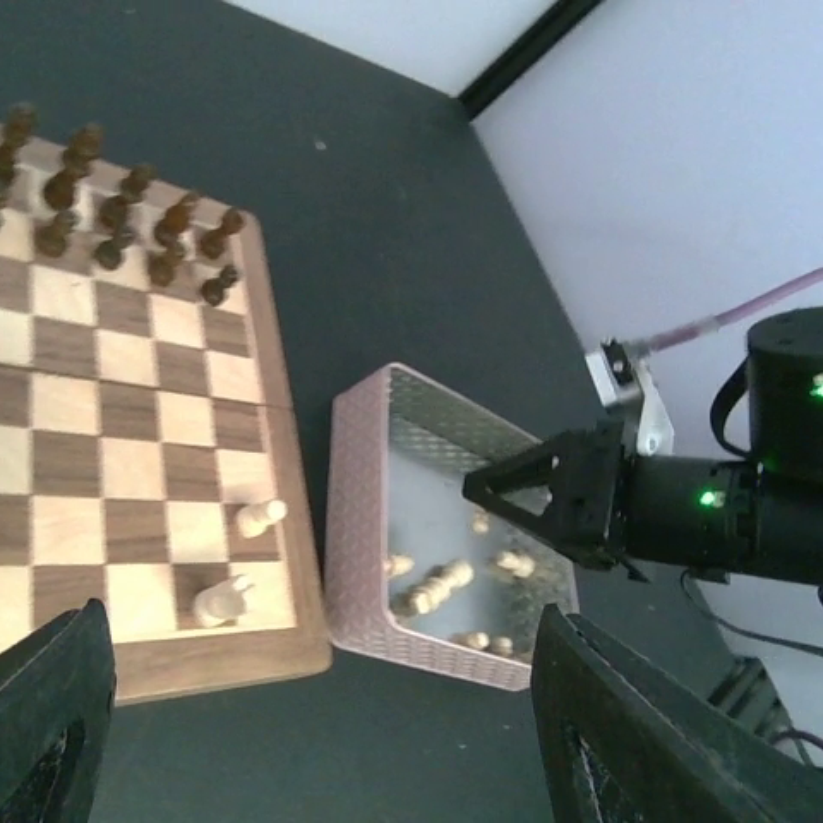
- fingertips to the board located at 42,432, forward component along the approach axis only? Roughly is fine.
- 19cm
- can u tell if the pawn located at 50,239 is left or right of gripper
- left
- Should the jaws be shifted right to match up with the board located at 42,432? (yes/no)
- no
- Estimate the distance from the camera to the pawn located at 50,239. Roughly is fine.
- 32cm
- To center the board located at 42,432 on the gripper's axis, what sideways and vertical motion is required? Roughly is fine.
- left 12cm and down 6cm
